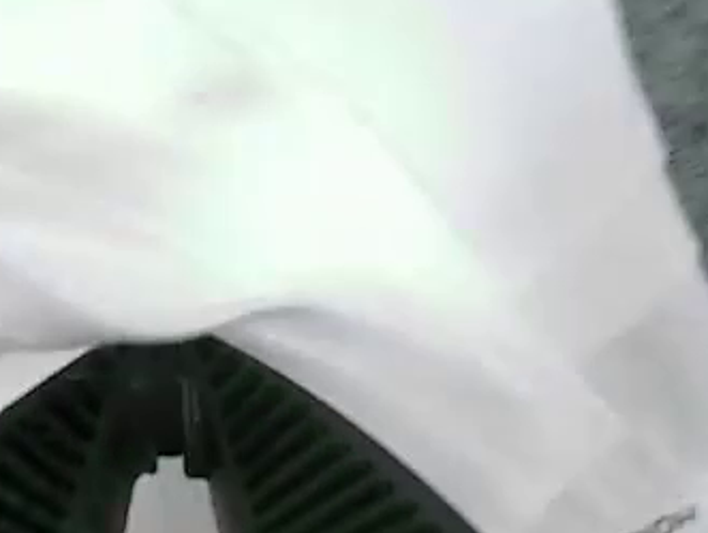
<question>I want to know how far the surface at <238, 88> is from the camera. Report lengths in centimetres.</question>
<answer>12.9cm</answer>
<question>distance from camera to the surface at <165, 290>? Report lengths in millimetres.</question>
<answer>128mm</answer>
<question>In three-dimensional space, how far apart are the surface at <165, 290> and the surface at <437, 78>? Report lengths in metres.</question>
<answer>0.049m</answer>
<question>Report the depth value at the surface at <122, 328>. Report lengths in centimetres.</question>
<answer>12.7cm</answer>
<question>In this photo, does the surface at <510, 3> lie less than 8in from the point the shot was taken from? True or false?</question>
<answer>true</answer>
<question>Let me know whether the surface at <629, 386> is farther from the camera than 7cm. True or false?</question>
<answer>true</answer>
